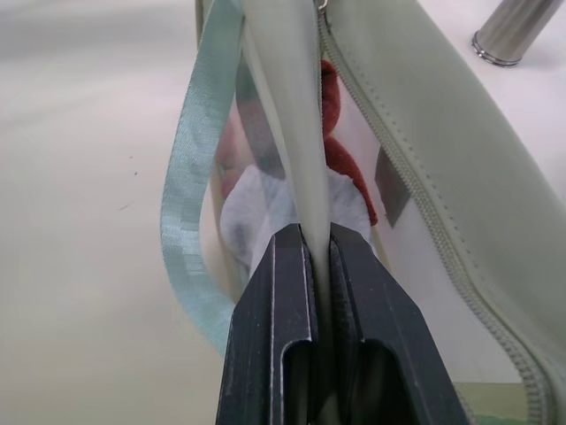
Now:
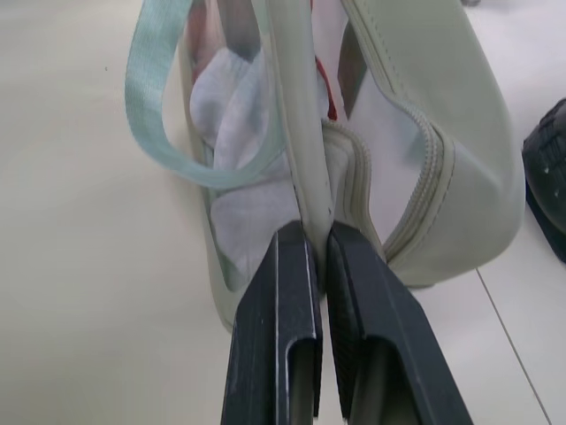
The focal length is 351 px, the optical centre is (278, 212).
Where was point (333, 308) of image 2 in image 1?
on the gripper
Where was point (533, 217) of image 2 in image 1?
out of view
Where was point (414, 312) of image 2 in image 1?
on the gripper
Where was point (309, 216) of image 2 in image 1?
moved
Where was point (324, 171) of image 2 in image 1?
moved
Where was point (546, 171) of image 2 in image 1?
out of view
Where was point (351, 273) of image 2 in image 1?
on the gripper
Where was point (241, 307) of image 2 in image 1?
on the gripper
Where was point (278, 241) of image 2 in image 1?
on the gripper
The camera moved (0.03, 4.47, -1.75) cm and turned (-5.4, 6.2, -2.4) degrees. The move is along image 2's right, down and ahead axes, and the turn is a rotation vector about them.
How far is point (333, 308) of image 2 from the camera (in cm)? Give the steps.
Same point in image 1: it moves with the camera, so can't triangulate
Estimated depth ≈ 7.2 cm
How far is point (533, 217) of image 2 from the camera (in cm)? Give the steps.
Same point in image 1: out of view, so can't triangulate
Estimated depth ≈ 30.2 cm
